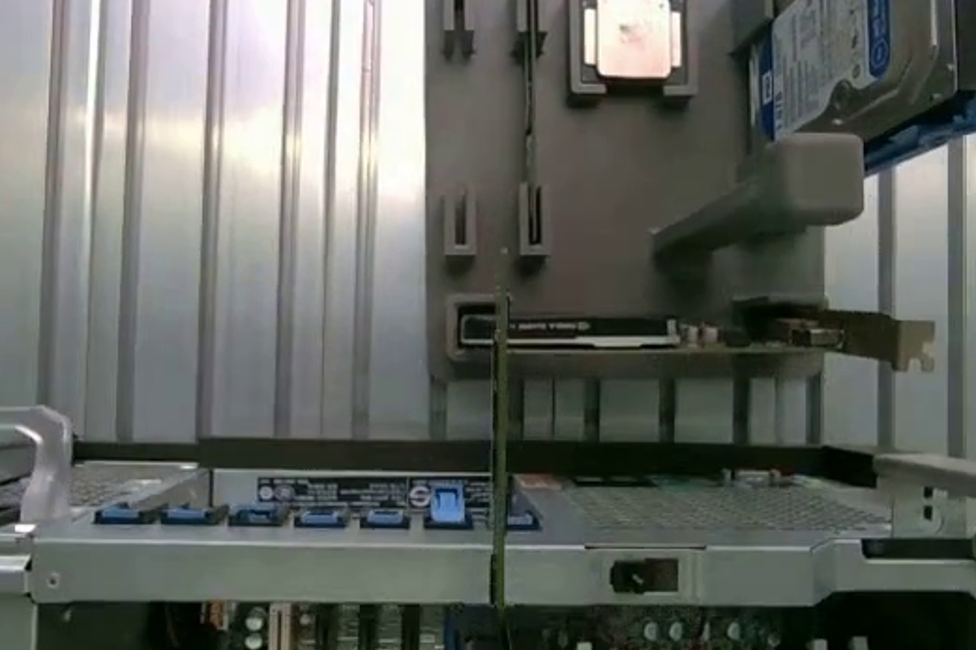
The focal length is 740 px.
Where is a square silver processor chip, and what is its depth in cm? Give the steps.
Pixel: (634, 21)
Edges: (596, 37), (671, 37)
Apparent size = 671 − 596 = 75 px
Physical size ≈ 3.8 cm
Depth = focal length × physical size / apparent size = 740 × 3.8 / 75 = 37.5 cm
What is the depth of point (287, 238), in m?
0.38
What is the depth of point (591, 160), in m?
0.38
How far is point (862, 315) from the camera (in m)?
0.29
